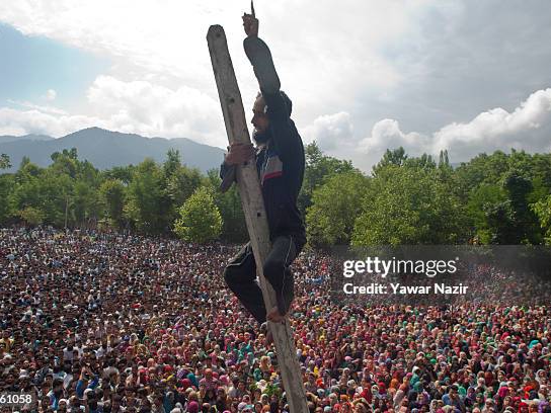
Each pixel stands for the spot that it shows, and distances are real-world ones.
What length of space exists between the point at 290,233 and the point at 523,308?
68.4 feet

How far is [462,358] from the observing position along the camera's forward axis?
448 inches

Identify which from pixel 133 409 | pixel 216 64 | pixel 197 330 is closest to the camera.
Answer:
pixel 216 64

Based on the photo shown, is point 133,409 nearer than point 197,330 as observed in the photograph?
Yes

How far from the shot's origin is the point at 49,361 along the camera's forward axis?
35.1 feet

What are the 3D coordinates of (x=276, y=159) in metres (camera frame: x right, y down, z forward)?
(0.00, -0.29, 2.88)

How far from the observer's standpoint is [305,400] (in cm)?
270

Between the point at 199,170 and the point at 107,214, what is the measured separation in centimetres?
1615

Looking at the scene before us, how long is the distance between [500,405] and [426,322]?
7442mm

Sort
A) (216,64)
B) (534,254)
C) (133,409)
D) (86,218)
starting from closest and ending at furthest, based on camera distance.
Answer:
(216,64)
(133,409)
(534,254)
(86,218)

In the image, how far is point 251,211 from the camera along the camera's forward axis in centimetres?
275

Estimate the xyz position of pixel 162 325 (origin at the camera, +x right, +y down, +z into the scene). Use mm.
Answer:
(-3747, 3948, 15695)

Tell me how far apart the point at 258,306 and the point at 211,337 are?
10763 millimetres

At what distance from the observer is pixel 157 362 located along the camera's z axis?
10899 millimetres

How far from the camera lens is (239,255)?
10.5 ft

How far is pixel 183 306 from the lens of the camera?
18860 millimetres

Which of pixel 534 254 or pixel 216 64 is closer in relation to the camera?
pixel 216 64

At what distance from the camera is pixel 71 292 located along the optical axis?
67.1 feet

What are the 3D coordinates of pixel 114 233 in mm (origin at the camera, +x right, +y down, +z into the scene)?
(-21072, 3521, 62094)

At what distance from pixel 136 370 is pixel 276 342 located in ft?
26.9

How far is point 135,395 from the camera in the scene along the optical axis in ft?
28.8

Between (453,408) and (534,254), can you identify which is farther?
(534,254)

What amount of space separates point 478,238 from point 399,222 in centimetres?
1354
